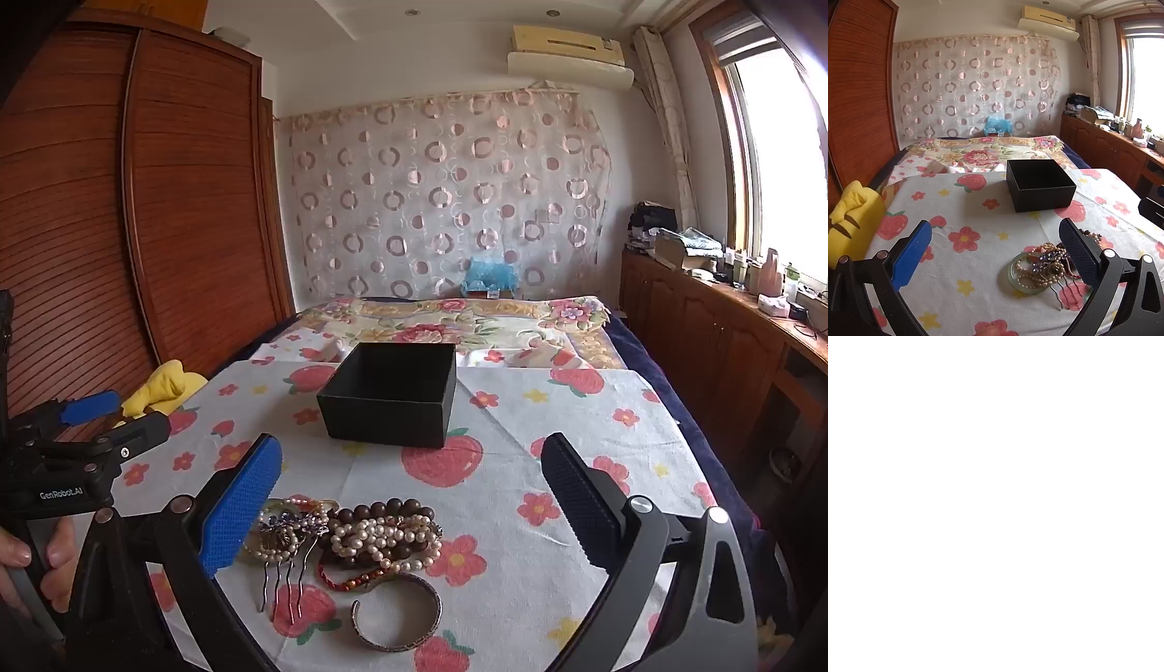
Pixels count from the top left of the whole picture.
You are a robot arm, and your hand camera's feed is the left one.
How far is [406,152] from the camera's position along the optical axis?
184.3cm

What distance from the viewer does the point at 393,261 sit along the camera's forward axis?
218.7 centimetres

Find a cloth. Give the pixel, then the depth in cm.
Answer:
(517, 413), 34.3 cm

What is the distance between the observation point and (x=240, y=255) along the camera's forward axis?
3.738ft

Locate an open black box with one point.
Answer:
(390, 395)

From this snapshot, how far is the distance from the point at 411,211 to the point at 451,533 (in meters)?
2.095

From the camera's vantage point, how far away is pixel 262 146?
3.693 ft

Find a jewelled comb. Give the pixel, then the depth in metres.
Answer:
(287, 553), 0.183 metres

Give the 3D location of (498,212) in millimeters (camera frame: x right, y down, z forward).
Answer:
(571, -905, 1937)

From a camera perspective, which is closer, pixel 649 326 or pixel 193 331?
pixel 193 331

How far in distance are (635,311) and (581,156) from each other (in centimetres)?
108.7

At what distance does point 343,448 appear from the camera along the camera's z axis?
31.7 cm

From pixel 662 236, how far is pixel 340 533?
77.24 inches

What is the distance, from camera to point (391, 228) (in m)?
2.092

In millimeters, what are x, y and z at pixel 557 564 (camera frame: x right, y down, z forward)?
(105, 156, 175)

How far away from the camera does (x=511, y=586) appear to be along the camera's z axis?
0.166m

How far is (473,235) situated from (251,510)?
217.2 centimetres

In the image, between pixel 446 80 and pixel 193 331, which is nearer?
pixel 193 331

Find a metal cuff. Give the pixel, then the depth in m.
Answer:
(399, 613), 0.157 m

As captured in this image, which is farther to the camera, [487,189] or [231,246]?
[487,189]

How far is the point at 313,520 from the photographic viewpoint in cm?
20.6
